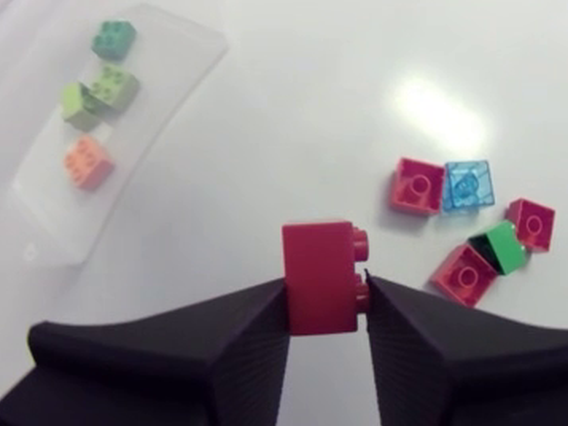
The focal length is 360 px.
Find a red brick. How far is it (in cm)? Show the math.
Location: (323, 278)
Edge pixels: (324, 223), (329, 333)
Size in the image = sqrt((329 - 324)^2 + (333 - 223)^2) = 110 px
Physical size: about 3.2 cm
Distance from the camera = focal length * physical size / size in the image = 360 * 3.2 / 110 = 10.5 cm
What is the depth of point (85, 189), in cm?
24.7
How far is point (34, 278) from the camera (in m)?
0.230
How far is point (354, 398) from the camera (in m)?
0.215
